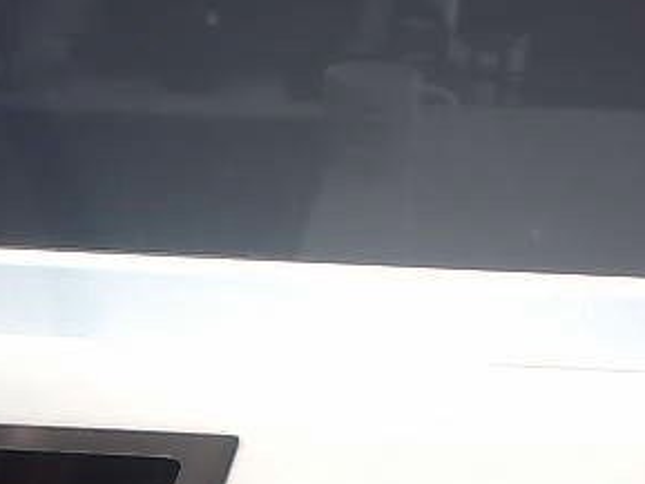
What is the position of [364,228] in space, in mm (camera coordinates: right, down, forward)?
(26, -8, 613)

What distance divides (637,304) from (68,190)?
1.140ft

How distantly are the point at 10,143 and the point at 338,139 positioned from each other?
193mm

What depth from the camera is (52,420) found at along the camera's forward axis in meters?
0.552

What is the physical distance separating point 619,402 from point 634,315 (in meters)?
0.055

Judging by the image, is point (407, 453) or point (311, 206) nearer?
point (407, 453)

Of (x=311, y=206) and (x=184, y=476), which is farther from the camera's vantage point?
(x=311, y=206)

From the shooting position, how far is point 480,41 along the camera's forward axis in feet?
1.865

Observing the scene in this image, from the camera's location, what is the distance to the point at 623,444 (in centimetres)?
53.4

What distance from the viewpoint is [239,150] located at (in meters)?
0.604

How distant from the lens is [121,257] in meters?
0.627

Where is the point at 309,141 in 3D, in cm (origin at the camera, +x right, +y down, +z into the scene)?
(-0.8, -5.8, 59.8)

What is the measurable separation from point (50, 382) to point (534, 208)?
300 millimetres

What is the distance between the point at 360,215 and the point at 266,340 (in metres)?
0.096

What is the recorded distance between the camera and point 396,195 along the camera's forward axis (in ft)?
1.981

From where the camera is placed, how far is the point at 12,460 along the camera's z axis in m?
0.513

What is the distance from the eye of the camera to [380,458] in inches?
20.38

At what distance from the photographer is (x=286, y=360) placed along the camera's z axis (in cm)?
62.0

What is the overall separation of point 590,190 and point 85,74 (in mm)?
299

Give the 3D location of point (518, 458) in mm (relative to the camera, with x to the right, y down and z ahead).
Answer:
(102, 113, 519)
